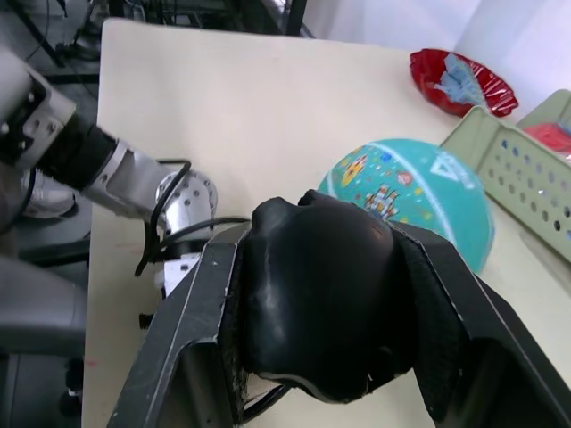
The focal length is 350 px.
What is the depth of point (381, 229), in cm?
8.0
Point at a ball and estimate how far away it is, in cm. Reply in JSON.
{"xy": [405, 180], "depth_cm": 27.6}
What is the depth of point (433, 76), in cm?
73.1
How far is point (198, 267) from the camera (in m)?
0.07
